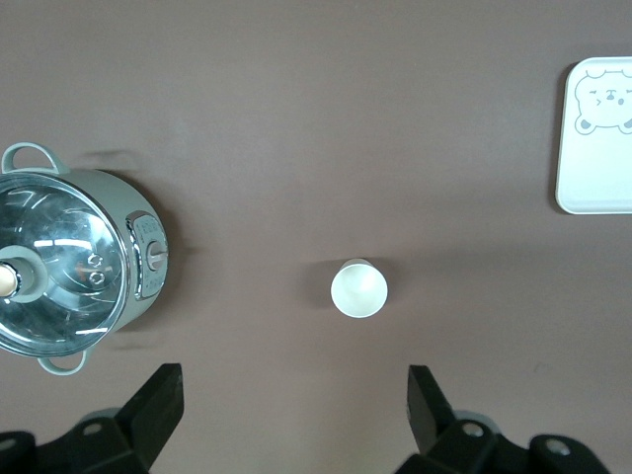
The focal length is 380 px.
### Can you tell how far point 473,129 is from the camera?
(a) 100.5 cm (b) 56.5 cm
(b) 56.5 cm

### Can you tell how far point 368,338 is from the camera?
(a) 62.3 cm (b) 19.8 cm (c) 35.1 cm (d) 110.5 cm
(a) 62.3 cm

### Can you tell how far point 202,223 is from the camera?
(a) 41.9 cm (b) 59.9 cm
(b) 59.9 cm

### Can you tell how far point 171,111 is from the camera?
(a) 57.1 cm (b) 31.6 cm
(a) 57.1 cm

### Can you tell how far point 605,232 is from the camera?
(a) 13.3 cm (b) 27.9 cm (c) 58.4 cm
(c) 58.4 cm

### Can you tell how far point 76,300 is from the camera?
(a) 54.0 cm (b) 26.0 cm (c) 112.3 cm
(a) 54.0 cm

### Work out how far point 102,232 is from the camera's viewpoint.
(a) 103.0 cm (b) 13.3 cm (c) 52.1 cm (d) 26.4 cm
(c) 52.1 cm

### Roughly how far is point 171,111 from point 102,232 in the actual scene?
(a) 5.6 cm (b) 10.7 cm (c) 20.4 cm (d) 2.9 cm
(c) 20.4 cm

